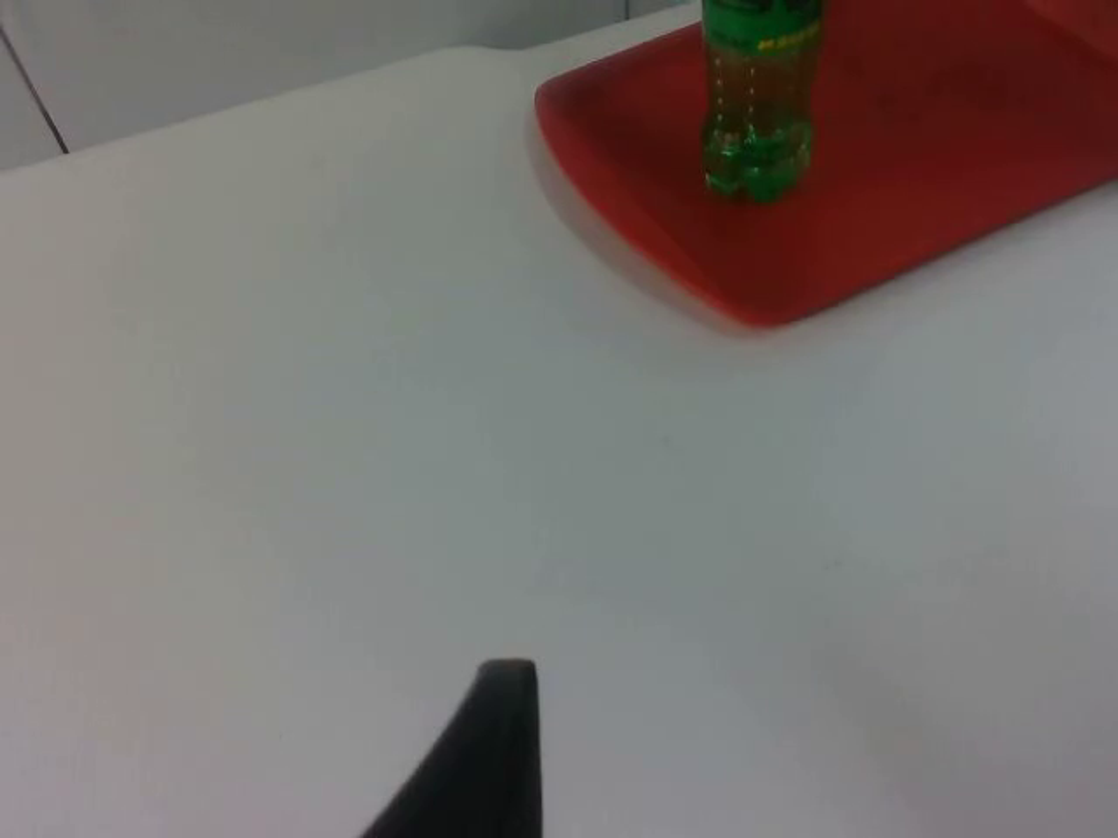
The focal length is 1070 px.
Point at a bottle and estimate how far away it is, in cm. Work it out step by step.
Position in the image: (762, 42)
Edge pixels: (708, 101), (807, 101)
Size in pixels = 807 - 708 = 99 px
Actual size ≈ 5.2 cm
Distance = focal length × actual size / size in pixels = 1070 × 5.2 / 99 = 56.2 cm
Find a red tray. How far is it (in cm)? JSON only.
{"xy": [965, 114], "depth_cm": 64.5}
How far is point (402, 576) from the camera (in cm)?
47.2
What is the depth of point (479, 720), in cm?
10.0
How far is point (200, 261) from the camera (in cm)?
62.1
